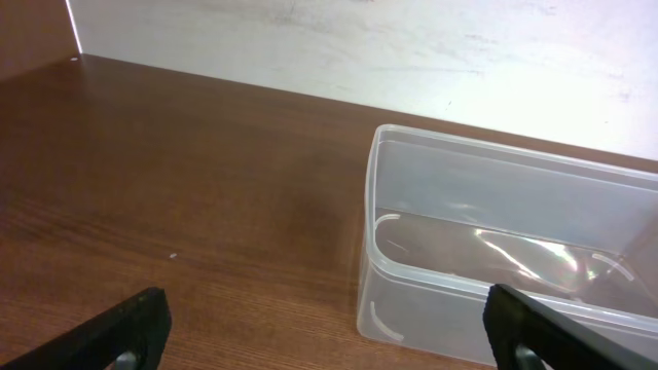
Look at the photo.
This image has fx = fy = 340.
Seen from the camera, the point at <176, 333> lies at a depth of 241 millimetres.
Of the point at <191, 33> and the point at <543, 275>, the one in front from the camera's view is the point at <543, 275>.
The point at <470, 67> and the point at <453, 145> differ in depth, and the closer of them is the point at <453, 145>.
